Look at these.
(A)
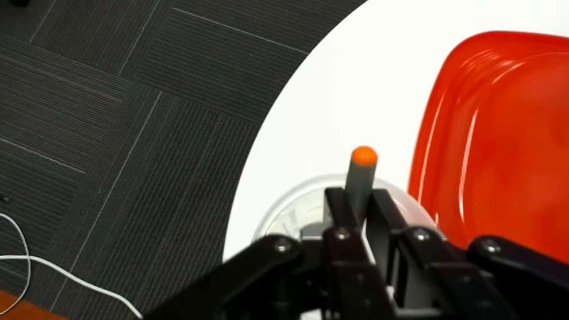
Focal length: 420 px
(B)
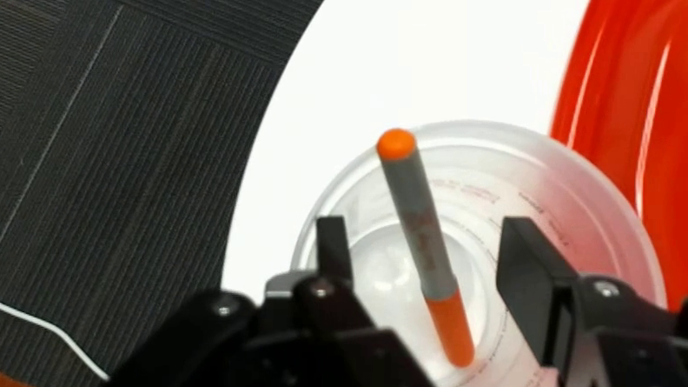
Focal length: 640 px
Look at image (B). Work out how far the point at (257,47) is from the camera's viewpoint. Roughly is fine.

About 1.05 m from the camera.

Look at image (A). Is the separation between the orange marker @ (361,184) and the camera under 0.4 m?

yes

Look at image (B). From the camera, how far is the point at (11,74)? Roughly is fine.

1.03 m from the camera.

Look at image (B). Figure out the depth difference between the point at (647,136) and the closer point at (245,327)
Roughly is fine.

The point at (647,136) sits 0.15 m further back.

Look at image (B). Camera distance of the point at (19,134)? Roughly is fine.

That's 1.01 m.

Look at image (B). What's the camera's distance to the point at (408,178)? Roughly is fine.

I'd estimate 0.14 m.

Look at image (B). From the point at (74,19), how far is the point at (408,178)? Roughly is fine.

It comes to 1.06 m.

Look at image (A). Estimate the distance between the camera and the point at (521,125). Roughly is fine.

The depth is 0.30 m.

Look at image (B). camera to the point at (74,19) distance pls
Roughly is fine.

About 1.05 m.

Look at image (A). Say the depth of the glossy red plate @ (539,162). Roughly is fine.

It's roughly 0.29 m from the lens.

